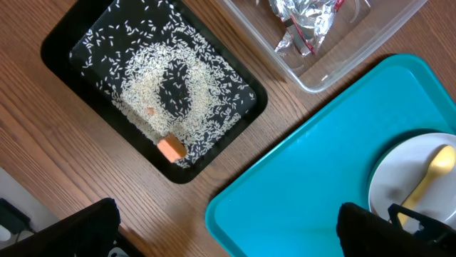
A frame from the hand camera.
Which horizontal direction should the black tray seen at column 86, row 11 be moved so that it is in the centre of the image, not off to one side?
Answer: right
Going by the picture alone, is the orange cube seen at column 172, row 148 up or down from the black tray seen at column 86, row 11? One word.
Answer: down
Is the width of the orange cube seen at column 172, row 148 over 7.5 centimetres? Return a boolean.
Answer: false
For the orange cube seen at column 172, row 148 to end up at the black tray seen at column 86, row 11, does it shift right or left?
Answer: left
